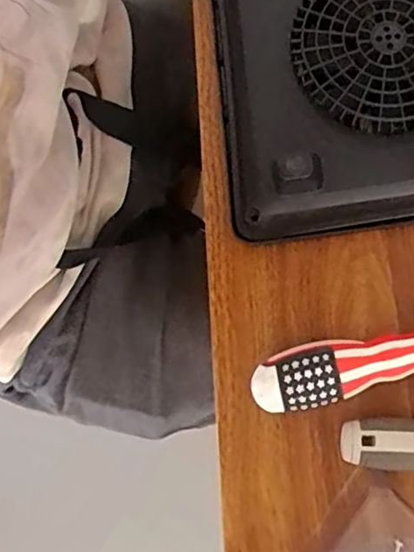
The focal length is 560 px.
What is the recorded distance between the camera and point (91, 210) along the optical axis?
53.3 cm

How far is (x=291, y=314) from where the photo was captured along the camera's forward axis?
370mm

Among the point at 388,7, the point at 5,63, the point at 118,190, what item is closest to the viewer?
the point at 388,7

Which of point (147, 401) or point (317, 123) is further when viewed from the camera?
point (147, 401)

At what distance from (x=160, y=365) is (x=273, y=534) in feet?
0.72

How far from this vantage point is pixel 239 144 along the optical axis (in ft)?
1.19

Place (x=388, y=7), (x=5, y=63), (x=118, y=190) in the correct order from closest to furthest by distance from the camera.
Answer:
(x=388, y=7) → (x=5, y=63) → (x=118, y=190)

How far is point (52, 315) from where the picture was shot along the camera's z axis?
0.54 m

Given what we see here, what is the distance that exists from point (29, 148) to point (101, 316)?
19.6cm

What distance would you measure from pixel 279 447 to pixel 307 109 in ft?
0.69

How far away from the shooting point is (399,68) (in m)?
0.31

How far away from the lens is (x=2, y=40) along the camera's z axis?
351 millimetres

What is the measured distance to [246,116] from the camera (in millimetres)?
363

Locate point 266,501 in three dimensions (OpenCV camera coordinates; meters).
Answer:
(0.040, 0.130, 0.364)

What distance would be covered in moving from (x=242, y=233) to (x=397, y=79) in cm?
14.0

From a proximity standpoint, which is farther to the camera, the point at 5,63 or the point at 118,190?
the point at 118,190

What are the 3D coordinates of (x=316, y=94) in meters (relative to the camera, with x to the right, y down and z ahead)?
(0.068, -0.114, 0.327)

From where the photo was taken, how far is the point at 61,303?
0.54 m

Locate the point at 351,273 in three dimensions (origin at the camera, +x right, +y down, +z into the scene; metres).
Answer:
(0.096, -0.003, 0.363)

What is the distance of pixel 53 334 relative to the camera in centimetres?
54.4

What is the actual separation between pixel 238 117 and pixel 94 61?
0.811 ft

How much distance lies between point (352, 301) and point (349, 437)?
80 millimetres
